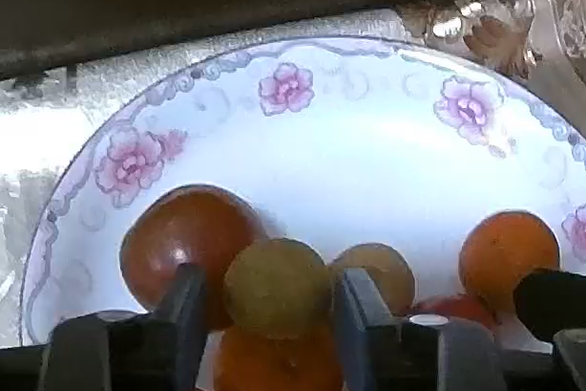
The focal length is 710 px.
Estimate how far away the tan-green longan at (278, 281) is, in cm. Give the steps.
True span ≈ 2.2 cm
Endpoints: (278, 238), (278, 340)
Apparent span = 340 - 238 = 102 px
Distance = focal length · true span / apparent span = 710 · 2.2 / 102 = 15.3 cm
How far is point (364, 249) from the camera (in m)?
0.192
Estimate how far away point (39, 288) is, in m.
0.181
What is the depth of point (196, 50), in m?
0.265
